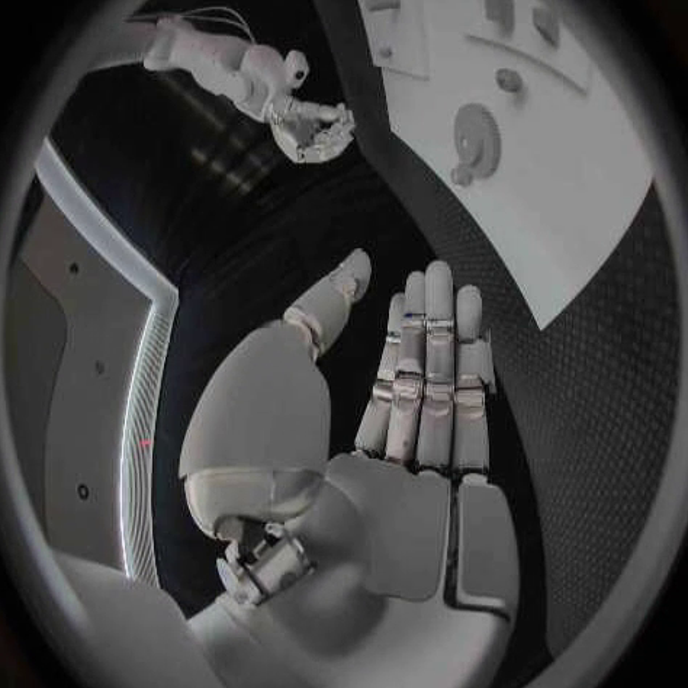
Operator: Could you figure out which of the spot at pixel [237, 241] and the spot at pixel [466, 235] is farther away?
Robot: The spot at pixel [237, 241].
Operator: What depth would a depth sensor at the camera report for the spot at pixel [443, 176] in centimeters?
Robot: 20.3 centimeters.
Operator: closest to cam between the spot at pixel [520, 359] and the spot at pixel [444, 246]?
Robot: The spot at pixel [520, 359].
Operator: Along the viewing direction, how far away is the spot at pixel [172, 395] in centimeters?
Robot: 81.9 centimeters.
